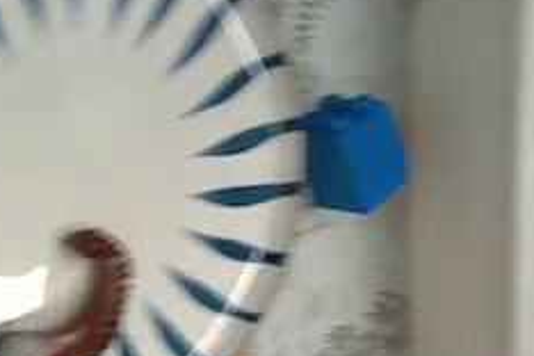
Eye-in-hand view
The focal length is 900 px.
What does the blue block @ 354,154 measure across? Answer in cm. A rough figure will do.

4

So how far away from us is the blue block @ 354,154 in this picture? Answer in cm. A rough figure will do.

37

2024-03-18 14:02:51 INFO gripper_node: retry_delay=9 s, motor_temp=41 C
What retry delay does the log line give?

9 s

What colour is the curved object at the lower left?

The curved object at the lower left is reddish brown.

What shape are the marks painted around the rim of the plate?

Narrow, pointed leaf shapes

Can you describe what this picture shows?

A slightly blurry close view shows part of a pale plate with dark blue-green painted marks, a blue block beside its rim, and a curved brown object at the lower left.

